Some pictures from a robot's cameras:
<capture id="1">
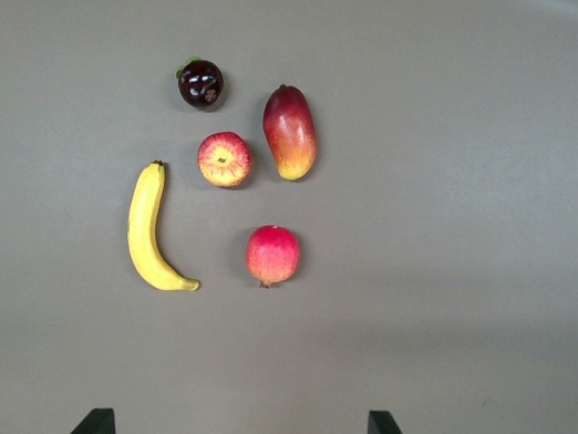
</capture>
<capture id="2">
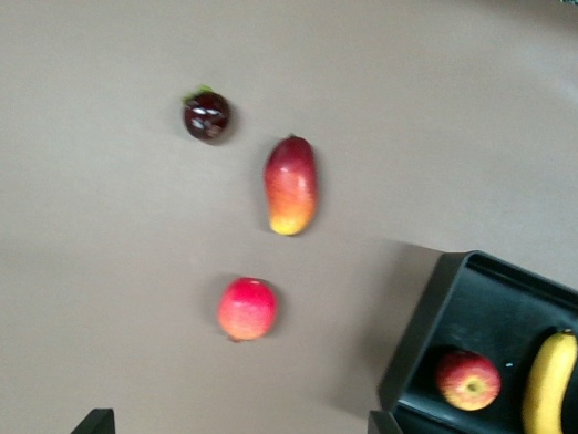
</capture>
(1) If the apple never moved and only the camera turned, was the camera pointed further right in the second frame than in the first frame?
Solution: no
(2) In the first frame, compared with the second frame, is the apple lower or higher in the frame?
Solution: higher
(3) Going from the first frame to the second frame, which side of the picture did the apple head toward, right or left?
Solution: right
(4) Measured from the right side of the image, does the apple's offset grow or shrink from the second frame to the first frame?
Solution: grow
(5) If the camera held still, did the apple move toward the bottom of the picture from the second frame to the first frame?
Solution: no
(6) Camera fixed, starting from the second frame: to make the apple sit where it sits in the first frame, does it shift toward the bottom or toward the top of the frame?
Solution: toward the top
